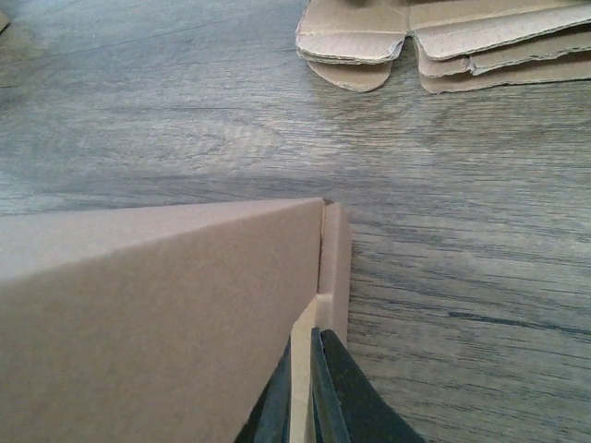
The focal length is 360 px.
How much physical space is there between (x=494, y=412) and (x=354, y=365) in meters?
0.071

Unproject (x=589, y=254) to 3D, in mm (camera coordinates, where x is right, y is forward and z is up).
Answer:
(100, 120, -11)

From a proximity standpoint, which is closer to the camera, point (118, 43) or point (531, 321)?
point (531, 321)

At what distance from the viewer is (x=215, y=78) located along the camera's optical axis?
22.6cm

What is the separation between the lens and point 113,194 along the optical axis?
210mm

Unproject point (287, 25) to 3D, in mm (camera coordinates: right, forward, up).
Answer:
(-4, 227, 124)

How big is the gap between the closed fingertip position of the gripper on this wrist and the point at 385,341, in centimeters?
4.7

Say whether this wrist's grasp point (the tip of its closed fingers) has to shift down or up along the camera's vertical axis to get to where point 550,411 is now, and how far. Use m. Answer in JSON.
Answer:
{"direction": "down", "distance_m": 0.022}

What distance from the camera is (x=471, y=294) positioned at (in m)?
0.127

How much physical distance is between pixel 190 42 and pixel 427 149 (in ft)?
0.616

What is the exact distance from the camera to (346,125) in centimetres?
17.7

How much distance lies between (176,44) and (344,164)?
17.4 cm

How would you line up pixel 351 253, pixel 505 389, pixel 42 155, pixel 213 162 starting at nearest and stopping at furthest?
pixel 505 389, pixel 351 253, pixel 213 162, pixel 42 155

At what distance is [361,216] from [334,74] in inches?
3.16

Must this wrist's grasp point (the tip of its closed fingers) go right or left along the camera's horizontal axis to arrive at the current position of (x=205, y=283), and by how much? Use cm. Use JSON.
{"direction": "left", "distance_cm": 1.8}

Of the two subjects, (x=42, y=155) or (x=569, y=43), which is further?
(x=42, y=155)

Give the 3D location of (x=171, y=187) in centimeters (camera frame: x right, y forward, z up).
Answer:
(-6.7, 19.6, 1.8)

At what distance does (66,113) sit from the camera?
0.868 ft

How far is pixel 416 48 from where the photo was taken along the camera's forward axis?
0.175 meters

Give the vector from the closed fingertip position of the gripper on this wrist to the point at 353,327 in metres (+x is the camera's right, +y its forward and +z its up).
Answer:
(0.021, 0.039, -0.005)

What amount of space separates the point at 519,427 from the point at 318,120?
148mm

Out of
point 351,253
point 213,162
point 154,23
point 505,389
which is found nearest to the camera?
point 505,389

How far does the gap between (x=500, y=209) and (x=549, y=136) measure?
38mm

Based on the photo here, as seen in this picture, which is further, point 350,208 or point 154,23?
point 154,23

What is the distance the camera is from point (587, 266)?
119 millimetres

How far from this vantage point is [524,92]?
15.4cm

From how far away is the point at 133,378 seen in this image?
0.050 m
